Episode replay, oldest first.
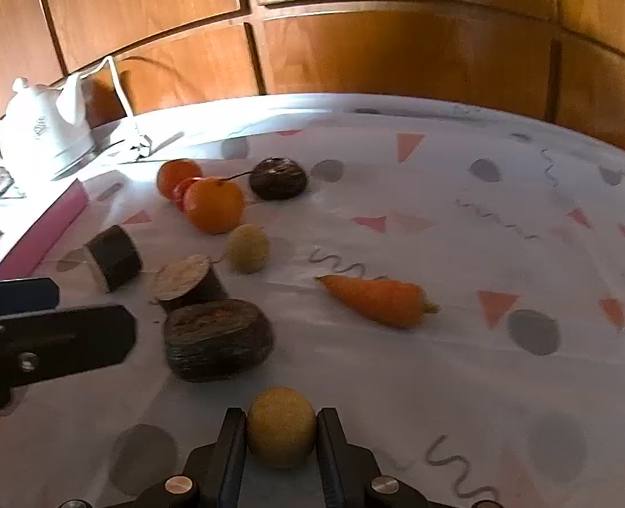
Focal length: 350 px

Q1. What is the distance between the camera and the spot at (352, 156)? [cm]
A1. Depth: 29.7 cm.

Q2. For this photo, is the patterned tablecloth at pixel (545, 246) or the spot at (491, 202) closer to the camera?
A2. The closer one is the patterned tablecloth at pixel (545, 246).

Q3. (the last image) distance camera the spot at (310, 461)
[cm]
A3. About 10.6 cm.

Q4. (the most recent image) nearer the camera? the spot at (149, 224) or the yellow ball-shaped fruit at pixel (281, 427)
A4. Should be the yellow ball-shaped fruit at pixel (281, 427).

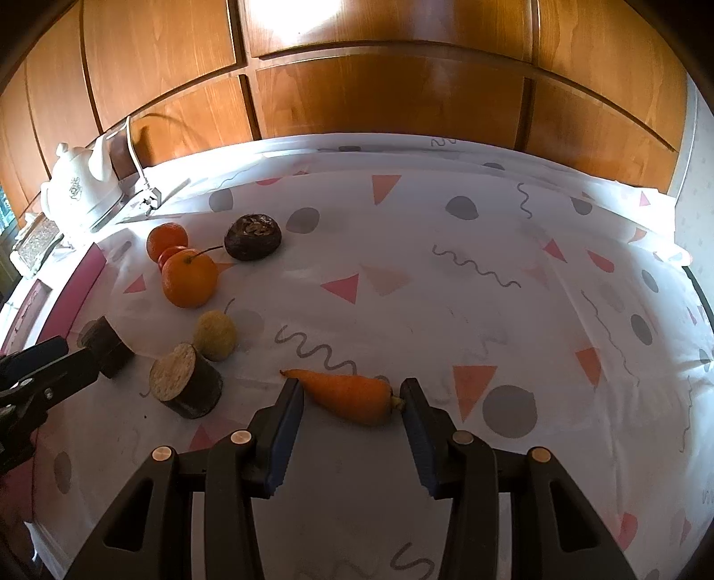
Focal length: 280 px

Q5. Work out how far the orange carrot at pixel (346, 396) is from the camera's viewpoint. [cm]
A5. 11.1 cm.

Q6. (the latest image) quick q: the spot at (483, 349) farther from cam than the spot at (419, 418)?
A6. Yes

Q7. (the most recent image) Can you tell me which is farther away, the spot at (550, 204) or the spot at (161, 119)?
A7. The spot at (161, 119), it's more distant.

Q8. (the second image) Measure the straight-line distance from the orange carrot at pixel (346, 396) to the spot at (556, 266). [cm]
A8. Approximately 19.0 cm.

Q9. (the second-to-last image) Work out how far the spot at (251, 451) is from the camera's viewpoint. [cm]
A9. About 10.1 cm from the camera.

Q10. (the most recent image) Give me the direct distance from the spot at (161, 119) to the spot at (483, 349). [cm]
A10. They're about 55.0 cm apart.

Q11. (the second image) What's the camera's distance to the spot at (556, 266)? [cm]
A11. About 17.1 cm from the camera.

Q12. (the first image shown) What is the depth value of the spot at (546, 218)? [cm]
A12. Estimated at 22.6 cm.

